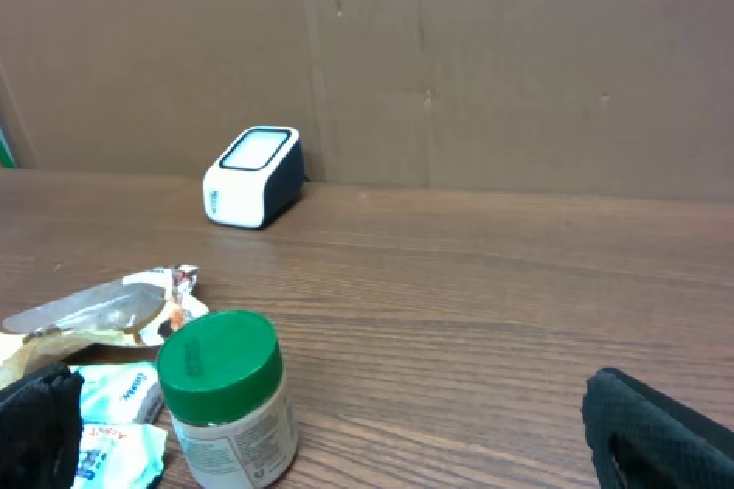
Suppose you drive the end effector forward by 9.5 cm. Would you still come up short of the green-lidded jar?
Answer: Yes
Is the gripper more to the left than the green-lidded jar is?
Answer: No
